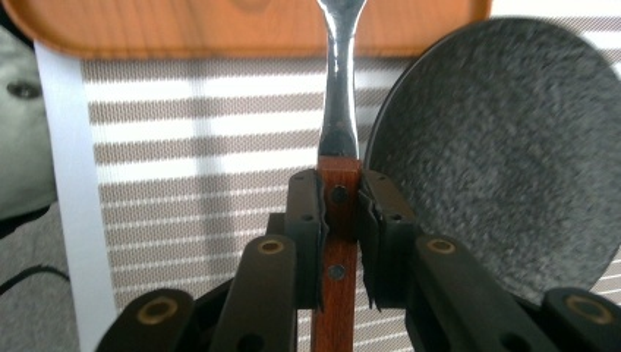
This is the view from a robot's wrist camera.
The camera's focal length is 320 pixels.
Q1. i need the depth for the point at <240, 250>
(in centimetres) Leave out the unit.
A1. 19.9

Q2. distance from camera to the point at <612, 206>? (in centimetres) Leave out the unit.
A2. 23.1

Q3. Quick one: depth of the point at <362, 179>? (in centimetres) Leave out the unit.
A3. 10.1

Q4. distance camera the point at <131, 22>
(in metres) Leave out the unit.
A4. 0.170

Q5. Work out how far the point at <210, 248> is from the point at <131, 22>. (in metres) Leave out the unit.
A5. 0.134

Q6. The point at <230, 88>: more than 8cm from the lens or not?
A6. Yes.

